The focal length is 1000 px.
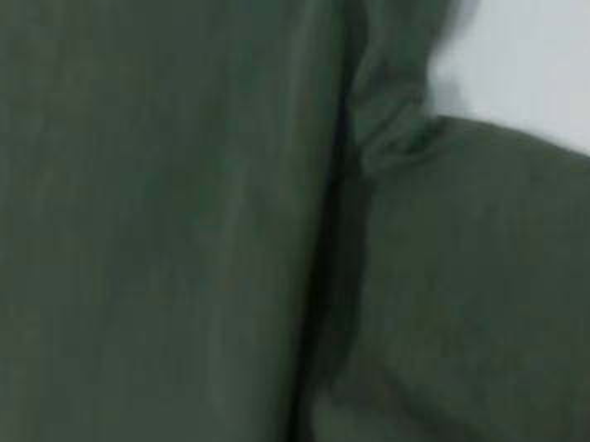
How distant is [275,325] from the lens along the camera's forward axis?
256mm

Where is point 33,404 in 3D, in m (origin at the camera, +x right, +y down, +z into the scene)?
(-0.075, 0.053, 0.290)

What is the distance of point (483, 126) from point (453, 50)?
0.086ft

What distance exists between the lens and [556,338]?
0.752 ft

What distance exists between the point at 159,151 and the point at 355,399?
10.2cm

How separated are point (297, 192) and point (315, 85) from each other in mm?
30

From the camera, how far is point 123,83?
0.318m

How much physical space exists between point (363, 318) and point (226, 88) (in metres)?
0.087

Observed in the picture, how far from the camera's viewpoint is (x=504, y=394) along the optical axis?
230 millimetres

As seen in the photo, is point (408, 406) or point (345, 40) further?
point (345, 40)

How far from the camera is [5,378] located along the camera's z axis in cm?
29.8

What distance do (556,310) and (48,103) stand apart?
0.182 metres

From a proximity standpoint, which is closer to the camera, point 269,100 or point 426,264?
point 426,264

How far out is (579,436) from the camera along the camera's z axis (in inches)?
8.70

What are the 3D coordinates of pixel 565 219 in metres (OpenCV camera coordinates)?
(0.062, -0.001, 0.237)

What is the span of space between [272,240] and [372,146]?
0.118ft

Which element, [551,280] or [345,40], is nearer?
[551,280]

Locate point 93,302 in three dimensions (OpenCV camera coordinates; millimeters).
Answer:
(-59, 24, 293)

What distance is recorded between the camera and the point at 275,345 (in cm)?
25.4

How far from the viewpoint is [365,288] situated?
0.253 meters

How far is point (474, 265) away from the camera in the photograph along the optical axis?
24.2 cm
